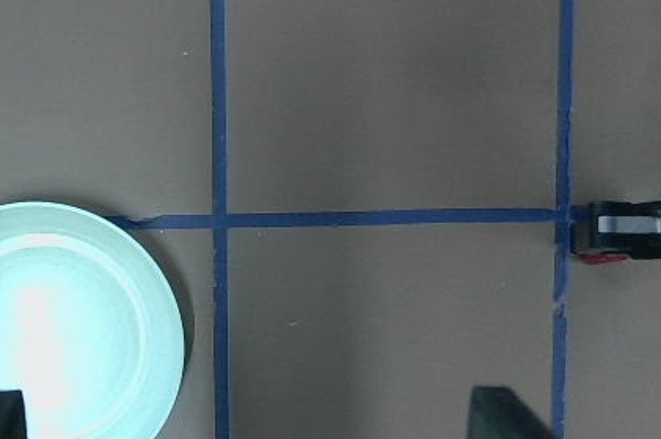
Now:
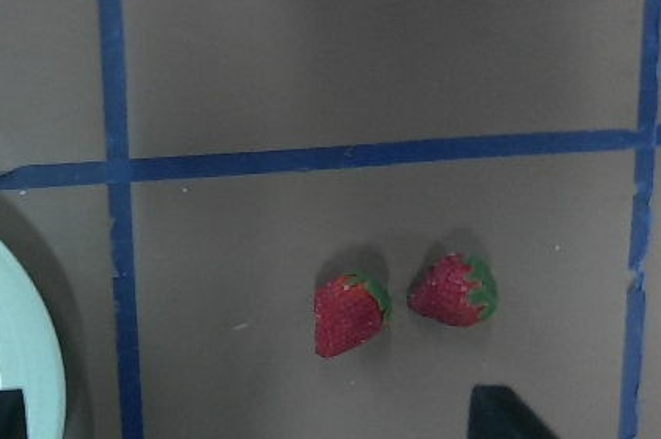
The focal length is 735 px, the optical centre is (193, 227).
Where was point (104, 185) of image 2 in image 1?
[211, 229]
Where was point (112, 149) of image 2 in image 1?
[216, 207]
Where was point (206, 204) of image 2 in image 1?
[273, 244]
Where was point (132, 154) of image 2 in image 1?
[228, 210]
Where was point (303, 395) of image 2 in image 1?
[332, 372]
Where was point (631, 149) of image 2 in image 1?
[552, 221]
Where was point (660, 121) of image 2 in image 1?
[571, 204]
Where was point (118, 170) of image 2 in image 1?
[220, 220]
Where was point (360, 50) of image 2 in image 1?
[372, 153]
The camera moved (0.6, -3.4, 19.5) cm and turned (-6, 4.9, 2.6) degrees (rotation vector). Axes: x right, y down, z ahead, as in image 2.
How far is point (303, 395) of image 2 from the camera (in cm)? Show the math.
Match in image 1: (332, 372)
Lens distortion: small
Without the rotation = (332, 372) rotated by (6, -4.9, -2.6) degrees = (271, 287)
Shift in y = 287 − 395 = -108 px
Pixels from centre = 287 − 227 = 60 px
Depth = (focal length × move down − pixels from centre × move ahead) ÷ shift = (735 × (-3.4) − 60 × 19.5) ÷ (-108) = (-2499 − 1170) ÷ (-108) = -3669 ÷ (-108) = 34.0 cm
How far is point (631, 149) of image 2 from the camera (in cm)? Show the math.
Match in image 1: (552, 221)
Lens distortion: small
Without the rotation = (552, 221) rotated by (6, -4.9, -2.6) degrees = (477, 131)
Shift in x = 477 − 631 = -154 px
Pixels from centre = 477 − 193 = 284 px
Depth = (focal length × move right − pixels from centre × move ahead) ÷ shift = (735 × 0.6 − 284 × 19.5) ÷ (-154) = (441 − 5538) ÷ (-154) = -5097 ÷ (-154) = 33.1 cm
